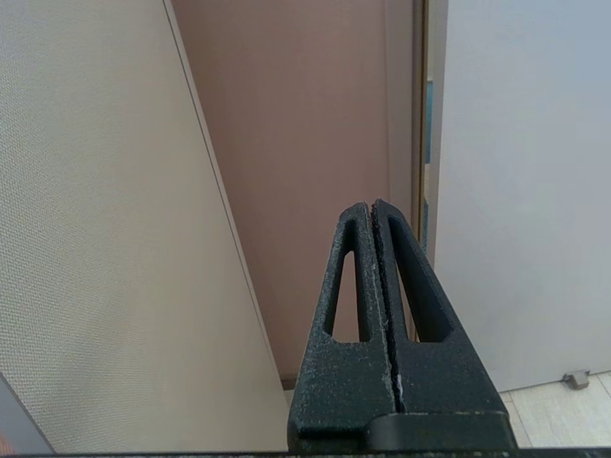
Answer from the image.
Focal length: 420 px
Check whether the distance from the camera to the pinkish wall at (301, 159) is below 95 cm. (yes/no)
Yes.
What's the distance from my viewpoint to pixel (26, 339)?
20.1 cm.
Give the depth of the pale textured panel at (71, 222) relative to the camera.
24.3 cm.
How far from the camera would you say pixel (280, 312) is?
81.7 cm.
